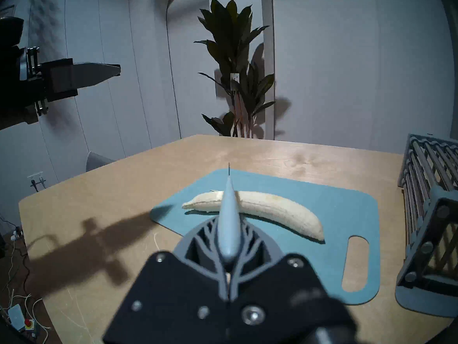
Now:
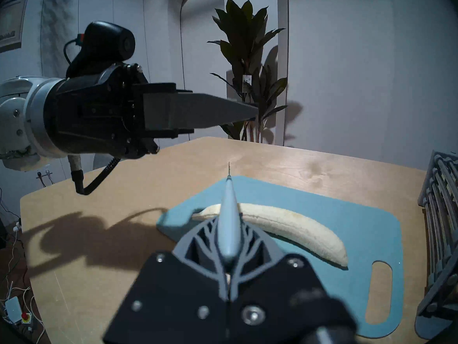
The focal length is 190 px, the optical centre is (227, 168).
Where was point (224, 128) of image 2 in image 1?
[214, 126]
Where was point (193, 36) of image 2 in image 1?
[180, 36]
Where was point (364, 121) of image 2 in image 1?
[351, 113]
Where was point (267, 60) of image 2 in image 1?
[254, 57]
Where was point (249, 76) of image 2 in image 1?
[237, 74]
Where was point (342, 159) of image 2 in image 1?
[326, 148]
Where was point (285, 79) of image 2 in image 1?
[272, 75]
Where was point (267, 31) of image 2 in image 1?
[252, 29]
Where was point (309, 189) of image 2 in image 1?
[293, 176]
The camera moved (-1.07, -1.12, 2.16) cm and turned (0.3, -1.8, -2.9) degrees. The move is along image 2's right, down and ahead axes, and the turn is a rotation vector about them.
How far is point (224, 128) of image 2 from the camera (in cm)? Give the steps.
In image 1: (214, 126)
Lens distortion: small
Corrected for the turn = (214, 126) rotated by (-0.3, 1.8, 2.9) degrees = (222, 127)
Shift in x = 222 − 224 = -2 px, too small to triangulate
Estimated depth ≈ 152.6 cm
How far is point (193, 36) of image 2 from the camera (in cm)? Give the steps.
In image 1: (180, 36)
Lens distortion: too large to triangulate
Estimated depth ≈ 197.3 cm
